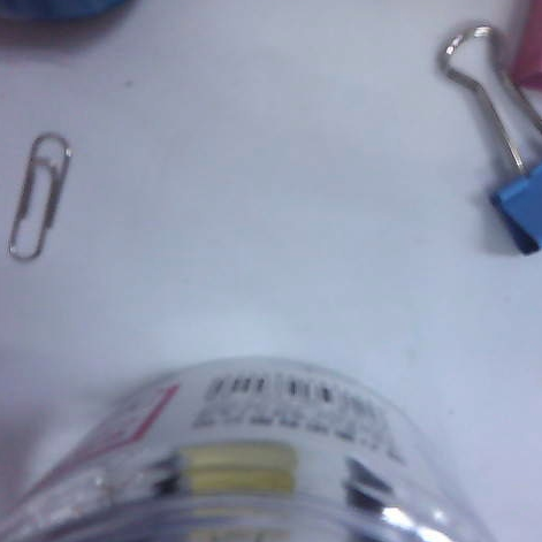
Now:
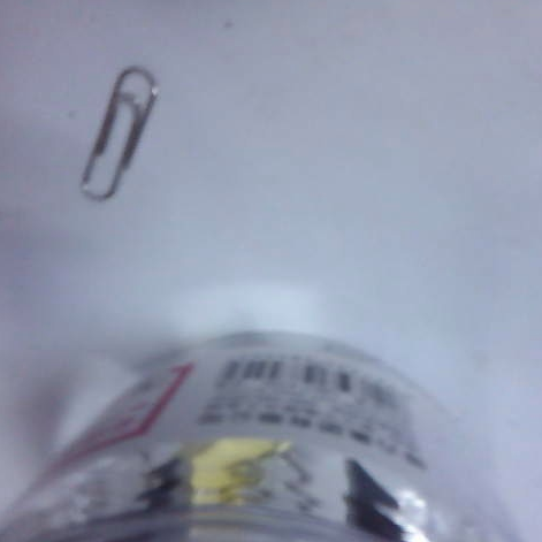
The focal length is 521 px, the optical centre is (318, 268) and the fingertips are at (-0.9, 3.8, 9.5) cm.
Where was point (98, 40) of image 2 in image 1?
[9, 115]
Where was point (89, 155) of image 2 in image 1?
[13, 220]
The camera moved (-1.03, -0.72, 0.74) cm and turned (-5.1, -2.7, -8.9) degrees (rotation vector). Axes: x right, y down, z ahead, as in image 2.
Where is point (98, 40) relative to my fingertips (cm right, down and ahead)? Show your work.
Match in image 1: (9, 115)
Lens distortion: small
Without the rotation = (9, 115) rotated by (5.1, 2.7, 8.9) degrees = (62, 23)
Disparity in x = 62 - 98 = -36 px
Pixels from centre = 62 - 318 = -256 px
Depth = (focal length * move right - pixels from centre * move ahead) / disparity = (521 * (-1.03) - (-256) * 0.74) / (-36) = (-536.63 - (-189.44)) / (-36) = -347.19 / (-36) = 9.6 cm
Right of the camera = (x - centre x) * depth / focal length = (98 - 318) * 9.6 / 521 = -4.1 cm
Down from the camera = (y - centre y) * depth / focal length = (40 - 268) * 9.6 / 521 = -4.2 cm
From the fingertips = (right, down, depth) - fingertips = (-4.1, -4.2, 9.6) - (-0.9, 3.8, 9.5) = (-3.2, -8.0, 0.1) cm
If I closed now, would that point be between the fingertips? no
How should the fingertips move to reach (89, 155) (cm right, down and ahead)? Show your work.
Match in image 1: (13, 220)
Lens distortion: small
Without the rotation = (13, 220) rotated by (5.1, 2.7, 8.9) degrees = (55, 130)
Disparity in x = 55 - 89 = -34 px
Pixels from centre = 55 - 318 = -263 px
Depth = (focal length * move right - pixels from centre * move ahead) / disparity = (521 * (-1.03) - (-263) * 0.74) / (-34) = (-536.63 - (-194.62)) / (-34) = -342.01 / (-34) = 10.1 cm
Right of the camera = (x - centre x) * depth / focal length = (89 - 318) * 10.1 / 521 = -4.4 cm
Down from the camera = (y - centre y) * depth / focal length = (155 - 268) * 10.1 / 521 = -2.2 cm
From the fingertips = (right, down, depth) - fingertips = (-4.4, -2.2, 10.1) - (-0.9, 3.8, 9.5) = (-3.5, -6.0, 0.6) cm
If I closed now, would that point be between the fingertips? no
